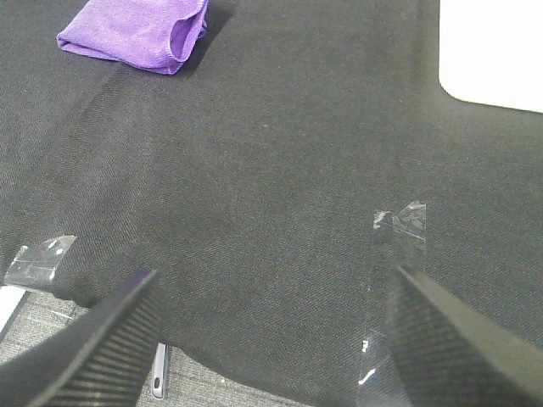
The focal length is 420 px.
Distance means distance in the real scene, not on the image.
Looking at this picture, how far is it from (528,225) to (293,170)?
205 mm

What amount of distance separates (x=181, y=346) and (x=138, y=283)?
22.8 cm

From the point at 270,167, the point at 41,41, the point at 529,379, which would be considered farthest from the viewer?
the point at 41,41

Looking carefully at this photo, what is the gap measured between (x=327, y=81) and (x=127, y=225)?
25.7cm

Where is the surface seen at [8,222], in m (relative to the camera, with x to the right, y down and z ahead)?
(-0.229, 0.029, 0.374)

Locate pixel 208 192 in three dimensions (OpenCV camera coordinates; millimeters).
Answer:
(-58, 3, 387)

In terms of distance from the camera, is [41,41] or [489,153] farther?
[41,41]

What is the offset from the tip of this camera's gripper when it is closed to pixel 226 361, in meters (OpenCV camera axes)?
(-0.032, 0.092, 0.184)

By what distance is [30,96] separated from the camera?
0.464 meters

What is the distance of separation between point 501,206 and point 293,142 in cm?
19.5

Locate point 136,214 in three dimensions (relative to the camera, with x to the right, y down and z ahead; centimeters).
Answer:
(-11.9, 2.2, 37.5)

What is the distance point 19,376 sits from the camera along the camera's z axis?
0.069 meters

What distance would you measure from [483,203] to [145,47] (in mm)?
396

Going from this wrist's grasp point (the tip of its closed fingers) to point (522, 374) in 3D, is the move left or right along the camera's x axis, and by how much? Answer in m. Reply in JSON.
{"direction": "right", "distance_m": 0.039}

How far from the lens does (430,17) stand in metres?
0.526

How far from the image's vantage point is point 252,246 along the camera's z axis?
0.355 meters

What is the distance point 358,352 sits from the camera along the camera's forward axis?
1.008 feet

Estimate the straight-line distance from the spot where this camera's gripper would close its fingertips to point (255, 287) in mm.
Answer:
220

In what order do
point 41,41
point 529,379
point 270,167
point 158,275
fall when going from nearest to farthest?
point 529,379 < point 158,275 < point 270,167 < point 41,41

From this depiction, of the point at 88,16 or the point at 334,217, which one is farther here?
the point at 88,16

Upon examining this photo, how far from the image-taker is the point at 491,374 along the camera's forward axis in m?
0.070

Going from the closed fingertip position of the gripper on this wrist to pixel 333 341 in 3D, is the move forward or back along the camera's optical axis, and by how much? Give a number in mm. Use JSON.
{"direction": "forward", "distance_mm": 191}

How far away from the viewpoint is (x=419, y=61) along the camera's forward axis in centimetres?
48.2

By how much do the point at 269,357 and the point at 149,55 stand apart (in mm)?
358

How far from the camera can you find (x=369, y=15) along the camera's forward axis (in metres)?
0.531

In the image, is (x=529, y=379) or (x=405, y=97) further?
(x=405, y=97)

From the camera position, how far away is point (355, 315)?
322 mm
